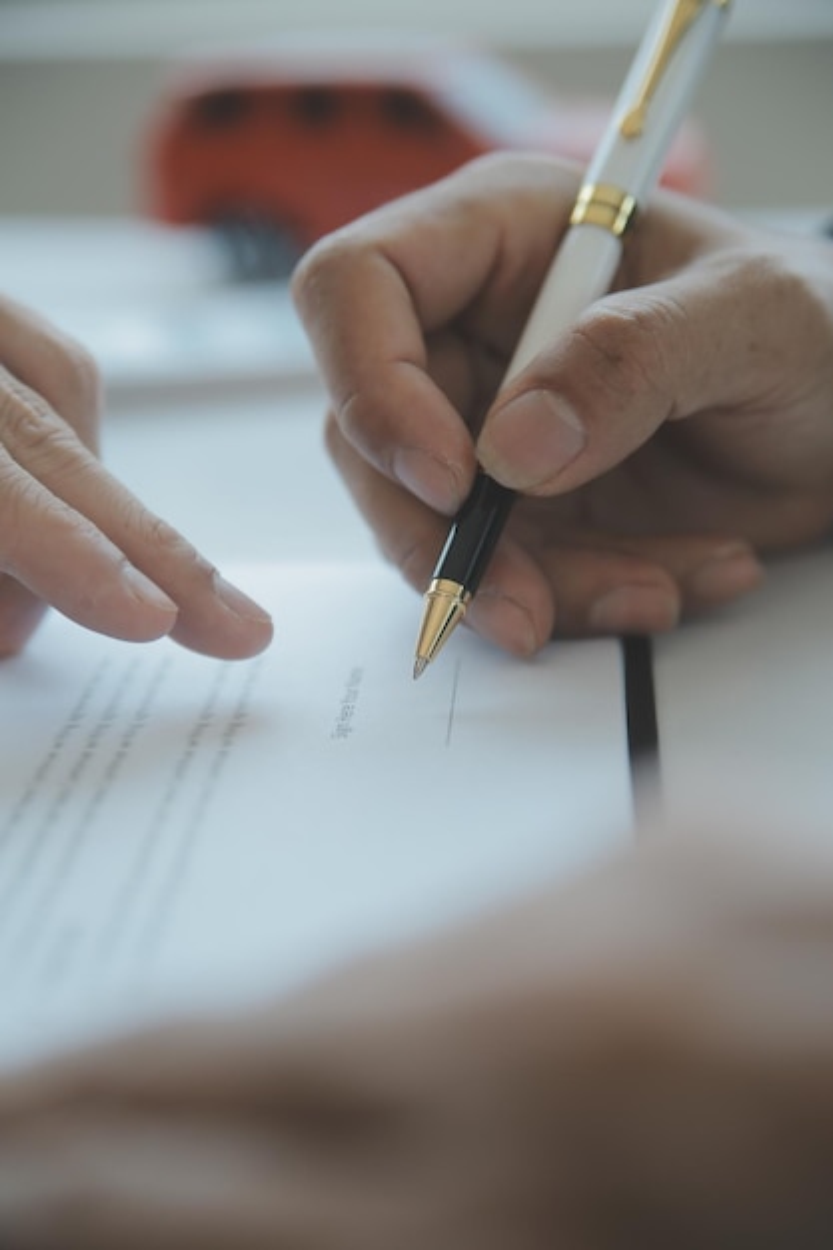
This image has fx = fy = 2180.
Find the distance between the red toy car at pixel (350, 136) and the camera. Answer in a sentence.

That's 639 mm.

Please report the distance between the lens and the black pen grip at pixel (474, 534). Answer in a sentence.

That's 356 mm.

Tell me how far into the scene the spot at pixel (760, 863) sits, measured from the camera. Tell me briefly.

Approximately 259 mm.

